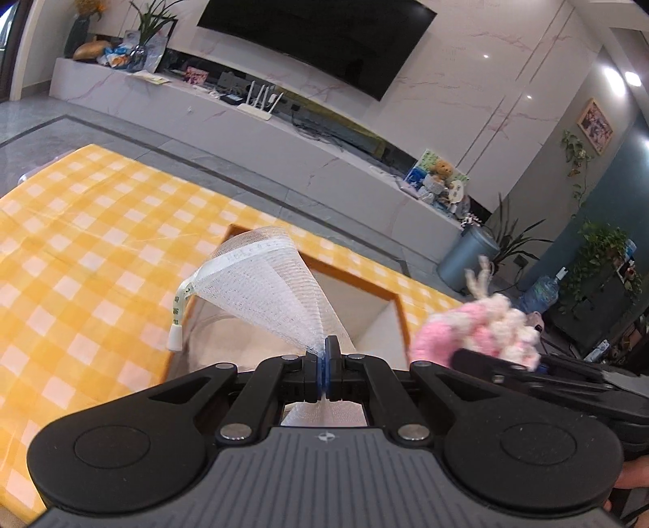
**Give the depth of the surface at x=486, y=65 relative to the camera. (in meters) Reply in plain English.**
It's roughly 1.38 metres from the lens.

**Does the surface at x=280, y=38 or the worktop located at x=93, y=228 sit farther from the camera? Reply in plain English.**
It would be the surface at x=280, y=38.

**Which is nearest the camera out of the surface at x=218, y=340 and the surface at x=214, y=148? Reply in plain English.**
Should be the surface at x=218, y=340.

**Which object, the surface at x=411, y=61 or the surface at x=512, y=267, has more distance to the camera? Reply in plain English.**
The farther one is the surface at x=512, y=267.

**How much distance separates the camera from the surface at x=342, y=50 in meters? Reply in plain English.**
1.34 metres, roughly.

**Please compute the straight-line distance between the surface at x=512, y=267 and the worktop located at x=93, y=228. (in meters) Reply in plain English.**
The distance is about 2.78 metres.

